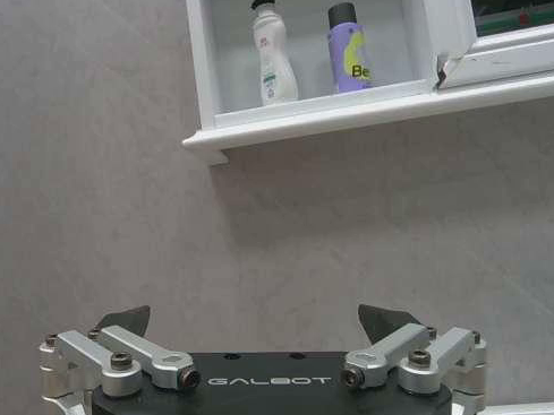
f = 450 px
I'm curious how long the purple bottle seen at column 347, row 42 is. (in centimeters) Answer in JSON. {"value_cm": 10.9}
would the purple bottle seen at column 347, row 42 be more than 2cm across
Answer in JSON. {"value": true}
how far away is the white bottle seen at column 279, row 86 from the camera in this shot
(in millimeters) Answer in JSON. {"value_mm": 539}
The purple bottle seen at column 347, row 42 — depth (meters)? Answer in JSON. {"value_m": 0.532}
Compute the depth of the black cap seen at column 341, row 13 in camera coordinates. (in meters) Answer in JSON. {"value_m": 0.536}
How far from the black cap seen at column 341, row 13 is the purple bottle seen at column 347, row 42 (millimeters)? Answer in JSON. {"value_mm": 38}
